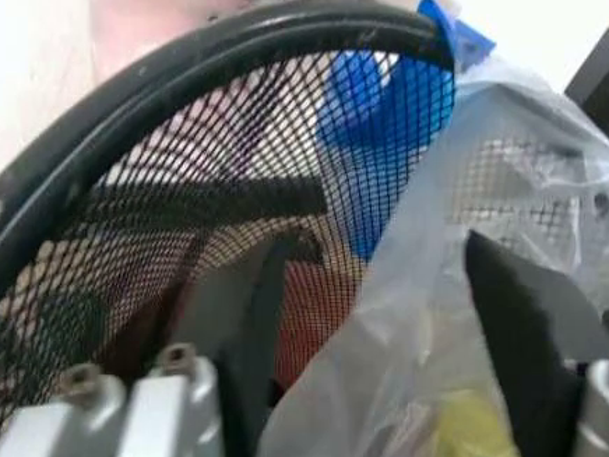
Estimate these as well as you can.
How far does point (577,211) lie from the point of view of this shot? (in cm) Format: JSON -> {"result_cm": 14.4}
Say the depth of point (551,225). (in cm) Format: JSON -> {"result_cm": 14.9}
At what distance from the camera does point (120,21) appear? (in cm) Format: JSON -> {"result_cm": 28.8}
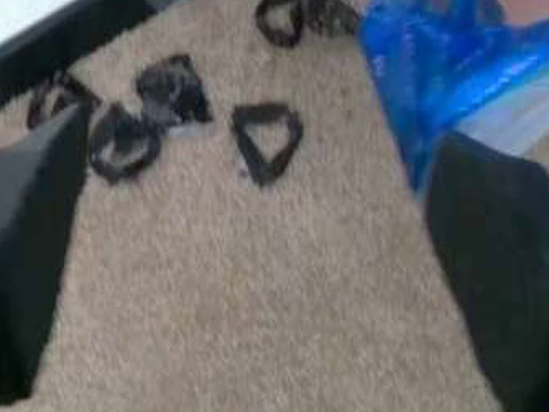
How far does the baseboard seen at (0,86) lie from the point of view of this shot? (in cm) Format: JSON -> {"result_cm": 45.7}
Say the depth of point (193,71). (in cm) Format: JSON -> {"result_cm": 48.7}
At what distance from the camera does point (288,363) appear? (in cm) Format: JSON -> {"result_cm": 39.3}
